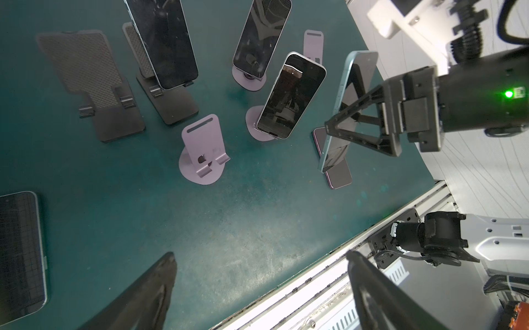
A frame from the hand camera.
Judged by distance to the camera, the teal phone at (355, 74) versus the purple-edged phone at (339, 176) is closer.
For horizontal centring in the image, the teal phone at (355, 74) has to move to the left.
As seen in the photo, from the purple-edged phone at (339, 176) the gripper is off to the left.
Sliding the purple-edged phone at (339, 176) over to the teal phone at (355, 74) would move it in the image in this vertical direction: up.
